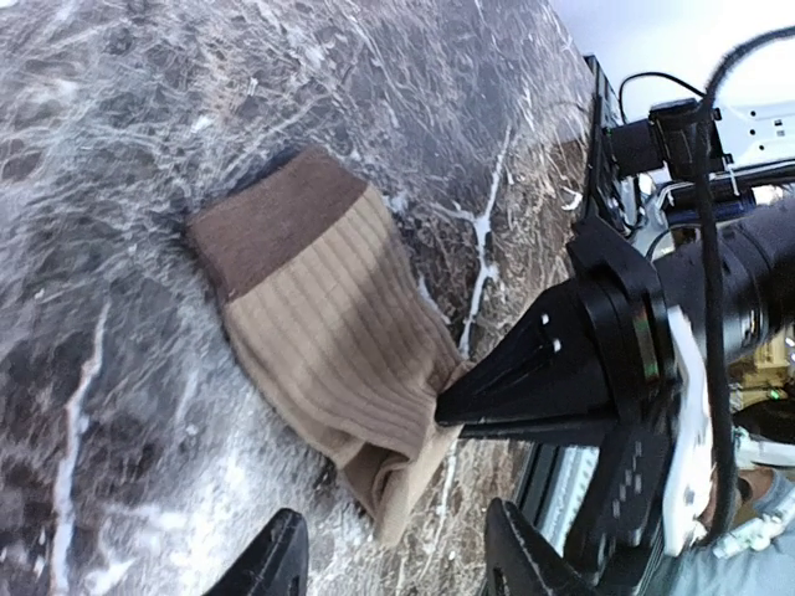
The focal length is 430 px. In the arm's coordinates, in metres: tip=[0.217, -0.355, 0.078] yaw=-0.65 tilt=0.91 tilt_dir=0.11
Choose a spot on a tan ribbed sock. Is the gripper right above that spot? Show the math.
Tan ribbed sock: at (340, 342)
Where the gripper would land: (266, 470)
Gap right in the picture ≈ 0.027 m
Gap up in the picture ≈ 0.047 m
Picture right, in the arm's axes = (cos(yaw), sin(yaw)) = (cos(-0.65), sin(-0.65)) = (0.796, -0.605)
Picture up, in the arm's axes = (-sin(yaw), cos(yaw)) = (0.605, 0.796)
Move = gap right × picture right + gap up × picture up = 0.027 × (0.796, -0.605) + 0.047 × (0.605, 0.796) = (0.050, 0.021) m
Goal = tip + move = (0.217, -0.355) + (0.050, 0.021) = (0.267, -0.334) m
Length of the move = √(0.050² + 0.021²) = 0.054 m
Lined up (within 0.02 m)? 0.054 ≥ 0.02, so no
